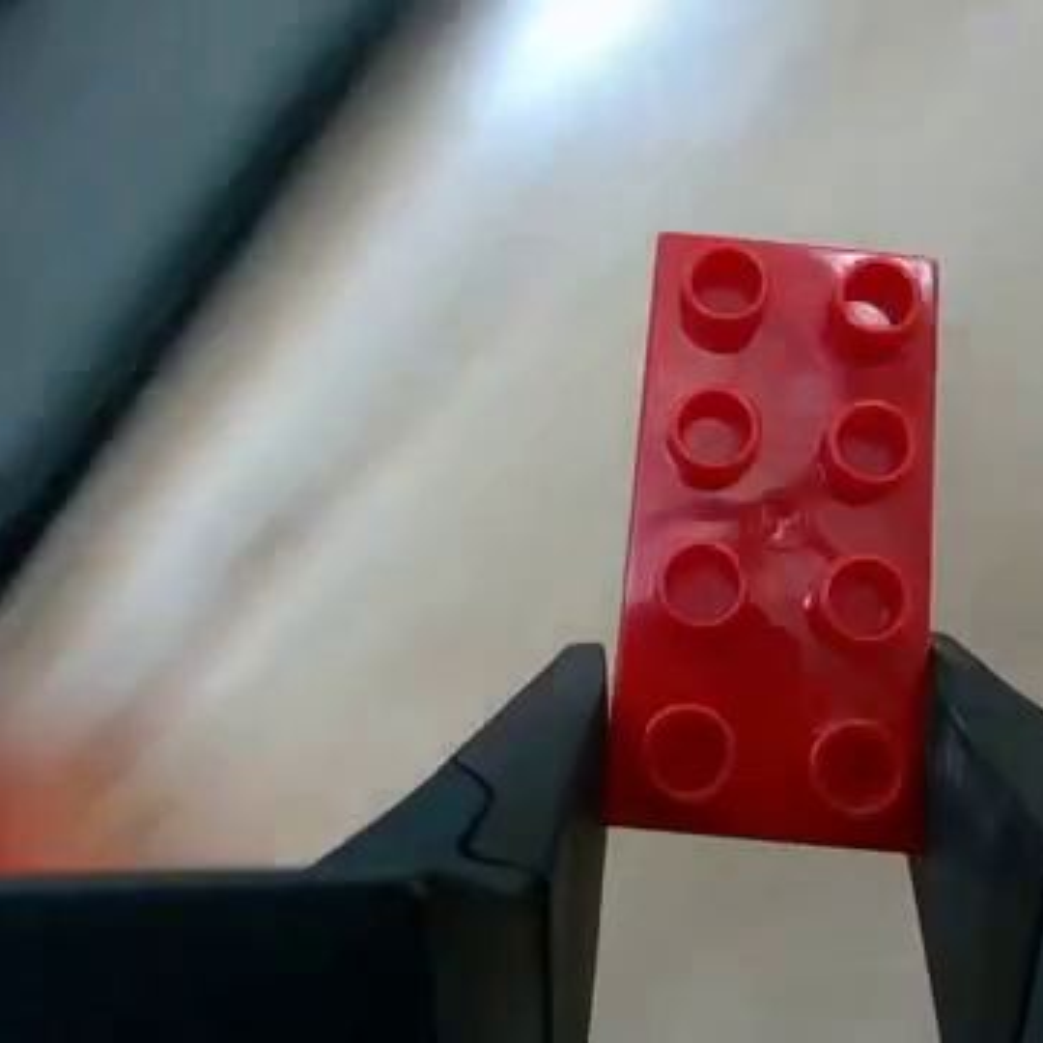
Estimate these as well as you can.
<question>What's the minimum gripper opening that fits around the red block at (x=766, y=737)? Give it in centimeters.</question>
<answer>2.9 centimeters</answer>
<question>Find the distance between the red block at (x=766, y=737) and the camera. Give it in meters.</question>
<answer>0.088 meters</answer>
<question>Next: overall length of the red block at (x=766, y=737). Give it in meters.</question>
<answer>0.060 meters</answer>
